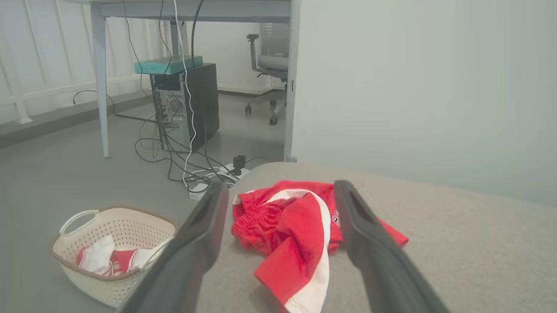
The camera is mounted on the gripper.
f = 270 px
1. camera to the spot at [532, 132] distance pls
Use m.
0.690 m
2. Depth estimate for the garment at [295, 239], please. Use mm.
310 mm
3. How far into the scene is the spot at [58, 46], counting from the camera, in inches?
84.4 in
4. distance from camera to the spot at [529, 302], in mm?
272 mm
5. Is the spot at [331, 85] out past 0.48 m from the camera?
yes
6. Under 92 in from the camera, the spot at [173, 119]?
yes
